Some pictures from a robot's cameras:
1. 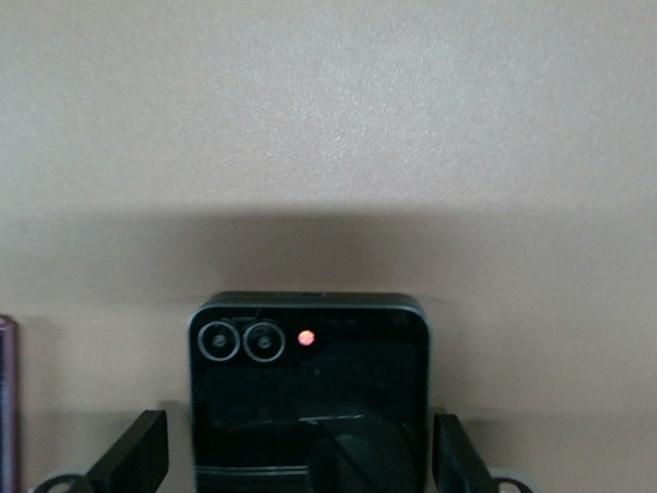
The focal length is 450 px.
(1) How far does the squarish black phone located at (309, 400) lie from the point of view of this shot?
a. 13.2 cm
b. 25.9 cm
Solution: a
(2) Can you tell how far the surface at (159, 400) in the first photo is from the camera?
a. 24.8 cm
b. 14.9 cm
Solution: b
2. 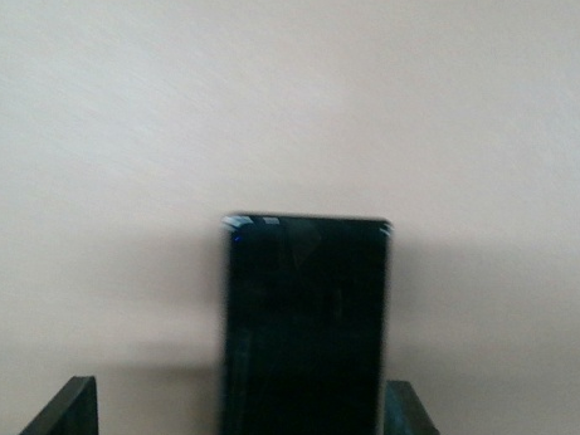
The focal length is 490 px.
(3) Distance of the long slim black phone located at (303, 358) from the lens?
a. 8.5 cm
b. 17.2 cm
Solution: b
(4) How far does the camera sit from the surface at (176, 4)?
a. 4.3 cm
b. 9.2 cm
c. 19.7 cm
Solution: c
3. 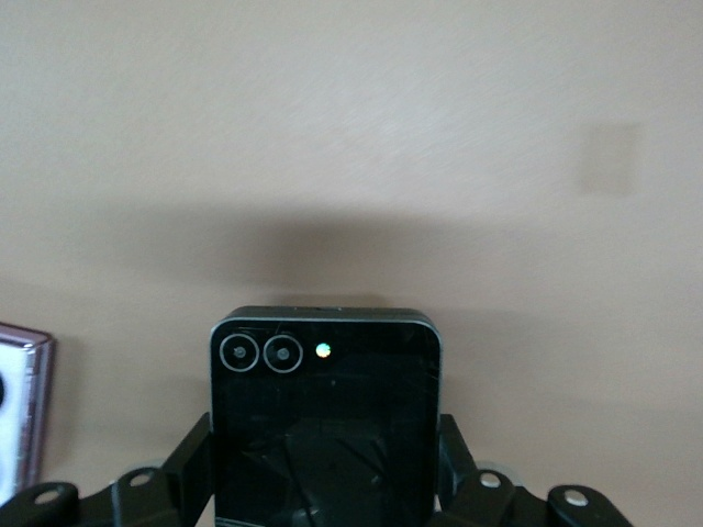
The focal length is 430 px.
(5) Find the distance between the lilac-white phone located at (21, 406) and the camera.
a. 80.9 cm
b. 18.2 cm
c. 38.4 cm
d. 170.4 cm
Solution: b
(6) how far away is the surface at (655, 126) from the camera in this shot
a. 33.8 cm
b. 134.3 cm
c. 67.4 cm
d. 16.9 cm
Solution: d
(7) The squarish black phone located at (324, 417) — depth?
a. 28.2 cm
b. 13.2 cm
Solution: b
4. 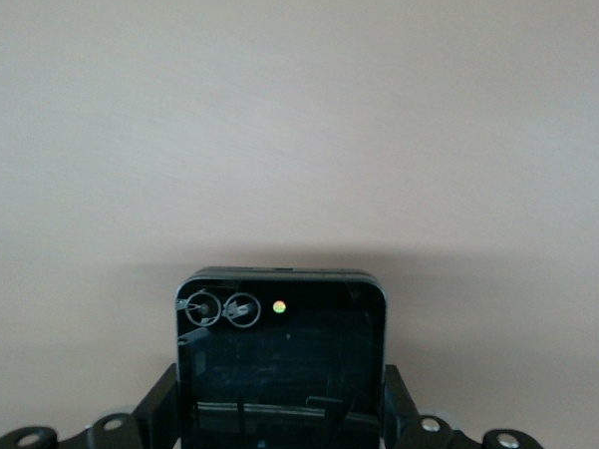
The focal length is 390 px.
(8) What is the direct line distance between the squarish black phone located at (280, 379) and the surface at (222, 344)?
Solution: 2.3 cm
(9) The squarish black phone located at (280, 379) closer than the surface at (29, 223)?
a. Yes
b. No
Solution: a
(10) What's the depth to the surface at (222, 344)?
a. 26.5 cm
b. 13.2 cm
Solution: b
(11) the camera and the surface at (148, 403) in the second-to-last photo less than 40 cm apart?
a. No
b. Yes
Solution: b
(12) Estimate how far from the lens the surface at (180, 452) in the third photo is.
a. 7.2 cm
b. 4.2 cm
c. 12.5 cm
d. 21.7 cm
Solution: c
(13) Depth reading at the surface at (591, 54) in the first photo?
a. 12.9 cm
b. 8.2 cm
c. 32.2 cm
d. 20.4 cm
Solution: a
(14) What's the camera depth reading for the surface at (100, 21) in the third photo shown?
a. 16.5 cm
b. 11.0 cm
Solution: a
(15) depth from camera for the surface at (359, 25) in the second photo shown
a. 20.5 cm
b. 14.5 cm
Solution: a
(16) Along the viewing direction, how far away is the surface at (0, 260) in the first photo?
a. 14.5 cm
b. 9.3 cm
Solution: a
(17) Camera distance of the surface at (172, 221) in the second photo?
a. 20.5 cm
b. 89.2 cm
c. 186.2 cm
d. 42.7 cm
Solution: a
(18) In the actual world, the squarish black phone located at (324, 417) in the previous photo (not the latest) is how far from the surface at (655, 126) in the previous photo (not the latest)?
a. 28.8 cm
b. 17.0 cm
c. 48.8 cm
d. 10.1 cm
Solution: b
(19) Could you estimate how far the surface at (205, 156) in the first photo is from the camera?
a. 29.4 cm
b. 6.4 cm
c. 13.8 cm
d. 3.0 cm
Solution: c
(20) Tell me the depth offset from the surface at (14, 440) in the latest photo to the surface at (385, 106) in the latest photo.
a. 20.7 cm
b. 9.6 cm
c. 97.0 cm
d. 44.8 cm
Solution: b
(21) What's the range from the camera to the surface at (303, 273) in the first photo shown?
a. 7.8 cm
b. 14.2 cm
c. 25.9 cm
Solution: b
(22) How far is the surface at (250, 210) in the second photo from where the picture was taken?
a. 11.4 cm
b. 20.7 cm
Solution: b
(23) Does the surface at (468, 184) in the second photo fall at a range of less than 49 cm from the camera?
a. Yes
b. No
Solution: a
